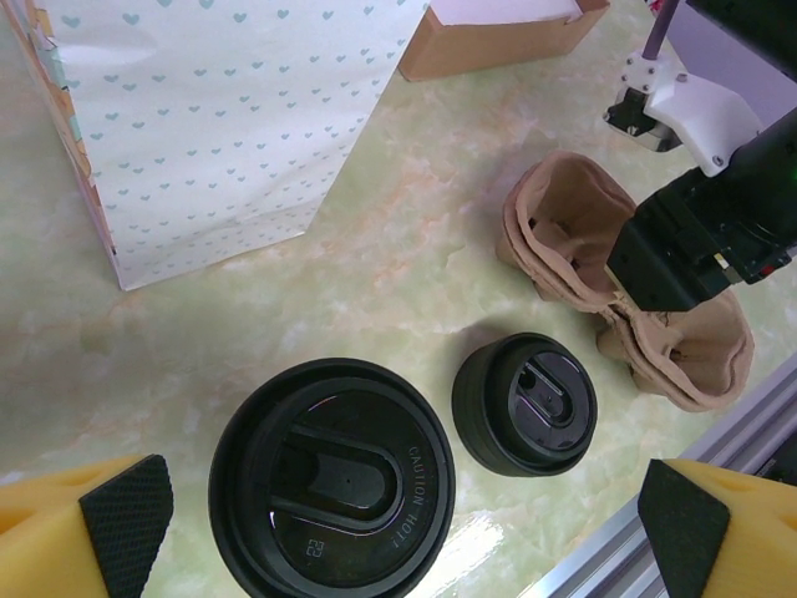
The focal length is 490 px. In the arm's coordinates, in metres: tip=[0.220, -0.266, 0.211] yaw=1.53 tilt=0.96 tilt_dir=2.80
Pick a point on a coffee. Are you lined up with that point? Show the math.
Coffee: pixel (334, 480)
Spot straight below the gripper: (317, 468)
Offset right in the image ≈ 0.006 m
Offset up in the image ≈ -0.003 m
Image right, in the arm's axes = (cos(yaw), sin(yaw)) = (cos(1.53), sin(1.53)) = (0.041, 0.999)
Image up, in the arm's axes = (-sin(yaw), cos(yaw)) = (-0.999, 0.041)
Move = offset right × image right + offset up × image up = 0.006 × (0.041, 0.999) + (-0.003) × (-0.999, 0.041) = (0.003, 0.006) m
Target = tip + move = (0.220, -0.266) + (0.003, 0.006) = (0.223, -0.260) m
Distance to move = √(0.003² + 0.006²) = 0.007 m
Lined up (within 0.02 m)? 0.007 < 0.02, so yes
